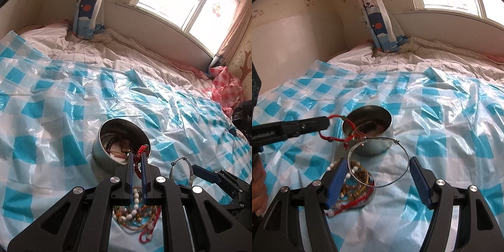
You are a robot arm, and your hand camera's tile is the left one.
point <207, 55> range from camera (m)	1.004
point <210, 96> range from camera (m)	0.832
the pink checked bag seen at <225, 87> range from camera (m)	0.839
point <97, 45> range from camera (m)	0.700
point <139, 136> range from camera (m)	0.240
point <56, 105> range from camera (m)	0.232
